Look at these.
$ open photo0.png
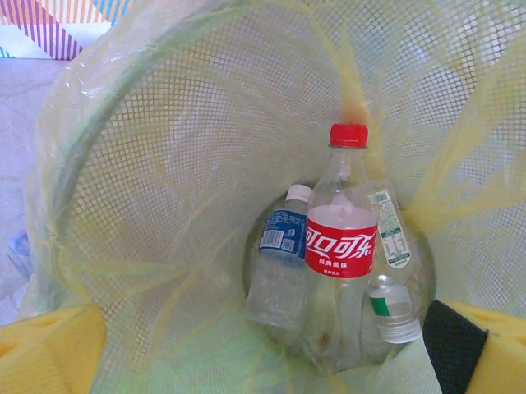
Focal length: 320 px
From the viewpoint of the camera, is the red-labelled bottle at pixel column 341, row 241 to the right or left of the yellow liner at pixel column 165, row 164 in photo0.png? right
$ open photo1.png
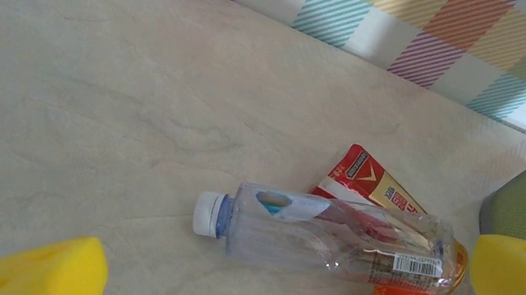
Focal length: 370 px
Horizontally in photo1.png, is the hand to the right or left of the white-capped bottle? left
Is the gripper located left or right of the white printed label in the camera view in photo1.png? left
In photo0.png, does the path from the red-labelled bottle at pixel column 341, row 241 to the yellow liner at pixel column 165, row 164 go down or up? up
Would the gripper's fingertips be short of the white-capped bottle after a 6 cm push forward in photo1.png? yes
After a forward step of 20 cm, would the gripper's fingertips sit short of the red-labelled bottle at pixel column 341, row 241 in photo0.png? no
